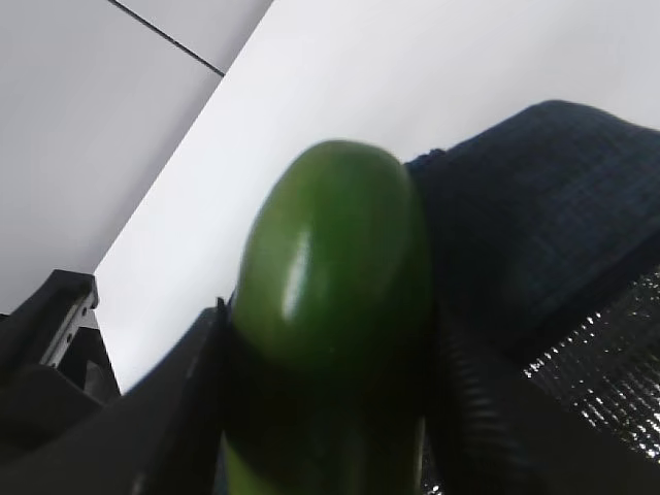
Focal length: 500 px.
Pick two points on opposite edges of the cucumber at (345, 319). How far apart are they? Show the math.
True span ~ 4.0 cm
Endpoints: (232, 315), (427, 323)
Span in the image = sqrt((427 - 232)**2 + (323 - 315)**2) = 195 px
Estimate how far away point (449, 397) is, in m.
0.092
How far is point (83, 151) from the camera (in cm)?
68.4
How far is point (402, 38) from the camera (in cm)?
45.8
